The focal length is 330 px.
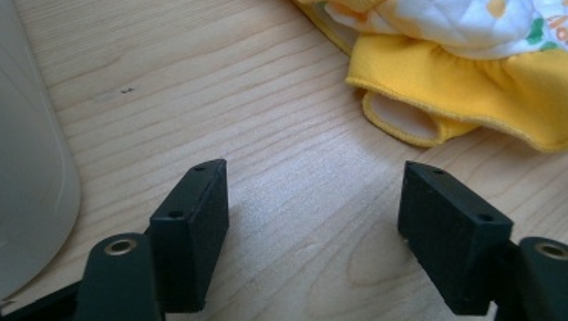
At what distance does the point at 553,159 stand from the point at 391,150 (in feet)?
0.197

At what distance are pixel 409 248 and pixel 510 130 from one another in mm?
50

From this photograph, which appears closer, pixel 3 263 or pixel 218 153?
pixel 3 263

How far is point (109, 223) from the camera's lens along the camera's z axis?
10.7 centimetres

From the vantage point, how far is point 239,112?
13.1 cm

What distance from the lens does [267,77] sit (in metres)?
0.141

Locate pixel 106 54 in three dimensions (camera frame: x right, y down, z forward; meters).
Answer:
(-0.079, -0.047, 0.148)

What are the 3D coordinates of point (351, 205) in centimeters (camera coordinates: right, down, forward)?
(2.3, 1.5, 11.1)

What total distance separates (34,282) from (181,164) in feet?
0.183

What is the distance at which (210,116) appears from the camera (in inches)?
5.13

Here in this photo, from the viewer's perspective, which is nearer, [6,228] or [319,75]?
[6,228]

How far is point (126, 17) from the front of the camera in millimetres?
161

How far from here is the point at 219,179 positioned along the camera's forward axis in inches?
3.41

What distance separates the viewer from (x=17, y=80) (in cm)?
9.7

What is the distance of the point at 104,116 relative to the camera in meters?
0.130

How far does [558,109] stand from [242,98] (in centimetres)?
10.7

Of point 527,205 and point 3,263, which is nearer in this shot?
point 3,263

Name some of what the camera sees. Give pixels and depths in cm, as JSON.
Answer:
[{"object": "yellow hem", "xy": [478, 90], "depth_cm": 12.1}]
